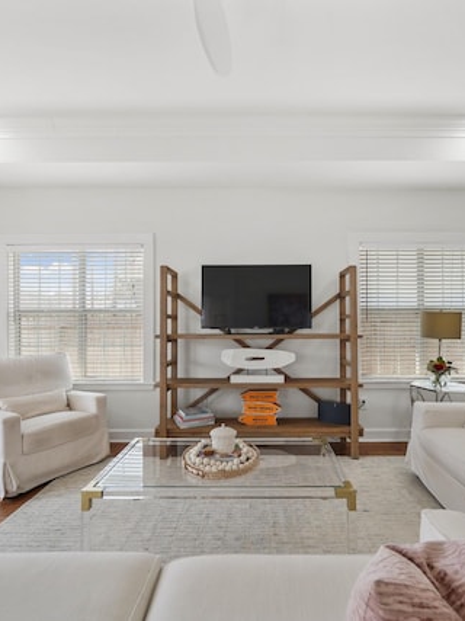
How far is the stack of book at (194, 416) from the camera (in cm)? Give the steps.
Opposite edges: (173, 419), (214, 415)
Physical span ≈ 34.4 cm
Span in the image = √((214 - 173)² + (419 - 415)²) = 41 px
Focal length ≈ 390 px
Distance = focal length × physical span / span in the image = 390 × 34.4 / 41 = 327.2 cm
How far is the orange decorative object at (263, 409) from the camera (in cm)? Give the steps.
Opposite edges: (242, 407), (280, 408)
Physical span ≈ 32.6 cm
Span in the image = √((280 - 242)² + (408 - 407)²) = 38 px
Distance = focal length × physical span / span in the image = 390 × 32.6 / 38 = 334.6 cm
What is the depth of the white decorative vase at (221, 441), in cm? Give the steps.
Opposite edges: (223, 423), (223, 455)
Physical span ≈ 17.6 cm
Span in the image = 455 - 423 = 32 px
Distance = focal length × physical span / span in the image = 390 × 17.6 / 32 = 214.5 cm
